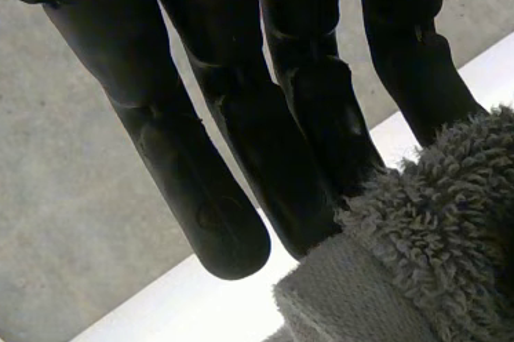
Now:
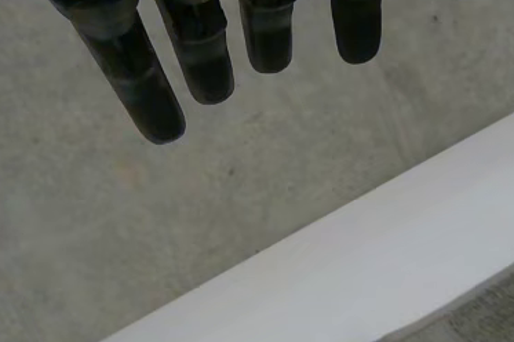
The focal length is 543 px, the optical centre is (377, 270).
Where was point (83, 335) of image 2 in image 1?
[112, 294]
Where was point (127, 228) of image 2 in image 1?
[142, 184]
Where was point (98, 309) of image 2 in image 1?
[123, 267]
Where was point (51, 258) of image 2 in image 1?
[72, 220]
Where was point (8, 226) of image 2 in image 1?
[27, 192]
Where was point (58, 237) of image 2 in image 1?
[76, 199]
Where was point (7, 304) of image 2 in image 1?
[36, 269]
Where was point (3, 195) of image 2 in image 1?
[18, 161]
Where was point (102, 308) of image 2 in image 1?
[127, 265]
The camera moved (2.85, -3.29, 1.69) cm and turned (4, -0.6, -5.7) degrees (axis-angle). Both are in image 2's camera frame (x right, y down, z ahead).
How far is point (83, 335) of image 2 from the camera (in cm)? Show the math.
In image 1: (112, 294)
Lens distortion: small
Corrected for the turn = (112, 294) rotated by (-4, 0.6, 5.7) degrees = (115, 306)
Shift in x = 115 − 83 = 32 px
Pixels from centre = 115 − 377 = -262 px
Depth = (focal length × move right − pixels from centre × move ahead) ÷ shift = (543 × 2.85 − (-262) × 1.69) ÷ 32 = (1547.55 − (-442.78)) ÷ 32 = 1990.33 ÷ 32 = 62.2 cm
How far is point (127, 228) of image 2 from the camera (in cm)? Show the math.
In image 1: (142, 184)
Lens distortion: small
Corrected for the turn = (142, 184) rotated by (-4, 0.6, 5.7) degrees = (159, 201)
Shift in x = 159 − 127 = 32 px
Pixels from centre = 159 − 377 = -218 px
Depth = (focal length × move right − pixels from centre × move ahead) ÷ shift = (543 × 2.85 − (-218) × 1.69) ÷ 32 = (1547.55 − (-368.42)) ÷ 32 = 1915.97 ÷ 32 = 59.9 cm
